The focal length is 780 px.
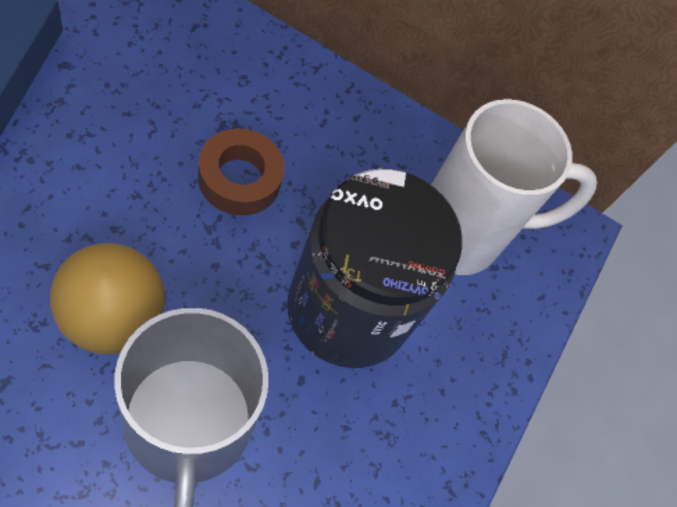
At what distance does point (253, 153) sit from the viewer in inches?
21.87

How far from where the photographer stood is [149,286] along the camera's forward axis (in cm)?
45.0

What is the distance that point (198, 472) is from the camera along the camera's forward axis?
43.2cm

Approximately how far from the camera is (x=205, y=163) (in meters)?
0.54

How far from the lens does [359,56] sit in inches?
30.41

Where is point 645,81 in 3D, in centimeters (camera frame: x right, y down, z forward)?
(24.0, -13.4, 63.1)

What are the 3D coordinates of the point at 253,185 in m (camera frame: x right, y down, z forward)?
(-0.058, -0.046, 0.537)

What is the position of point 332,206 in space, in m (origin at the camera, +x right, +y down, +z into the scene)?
(-0.003, -0.025, 0.427)

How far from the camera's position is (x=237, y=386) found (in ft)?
1.60

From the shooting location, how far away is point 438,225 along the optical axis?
435 millimetres

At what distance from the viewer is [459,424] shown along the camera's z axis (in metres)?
0.51

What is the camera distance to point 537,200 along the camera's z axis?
473 millimetres
